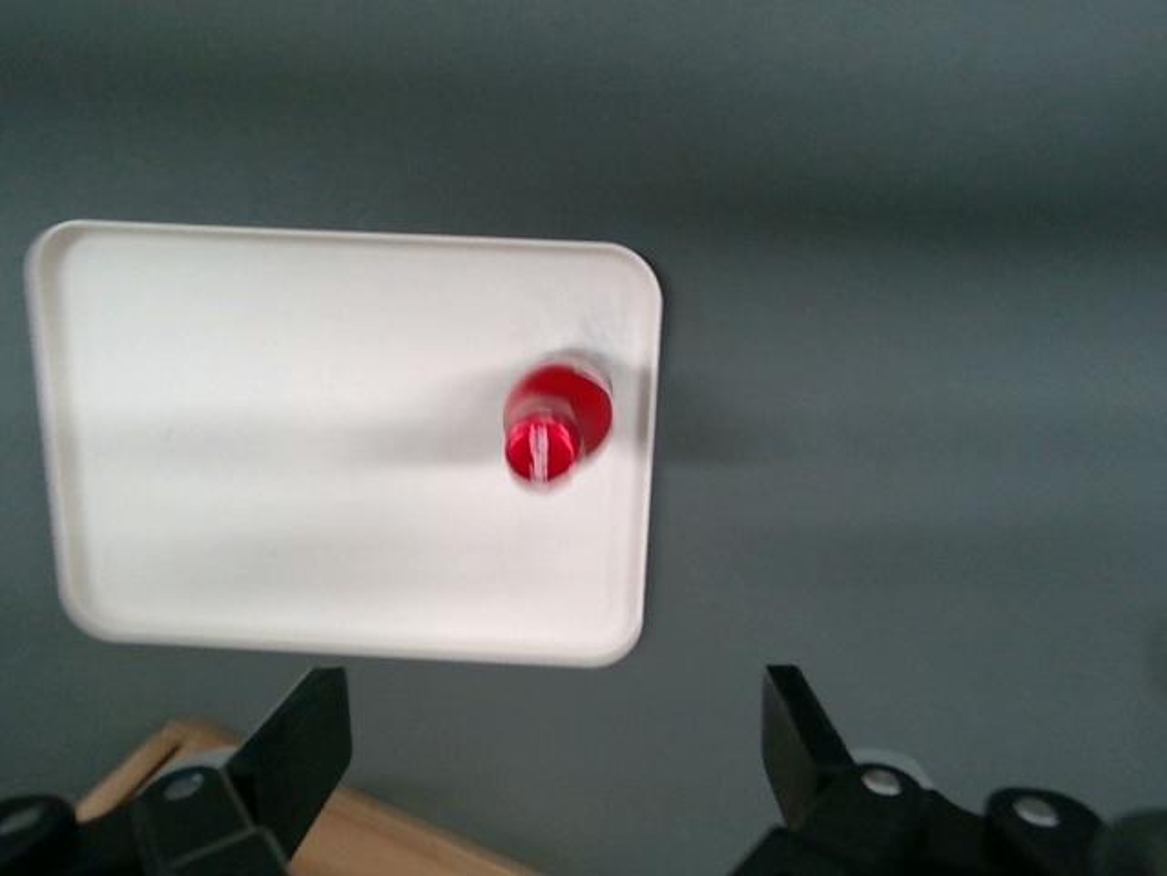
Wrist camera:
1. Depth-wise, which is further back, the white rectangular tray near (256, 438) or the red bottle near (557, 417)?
white rectangular tray
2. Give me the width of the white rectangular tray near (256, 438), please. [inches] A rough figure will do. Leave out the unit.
11
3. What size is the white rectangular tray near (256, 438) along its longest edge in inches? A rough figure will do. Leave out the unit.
15
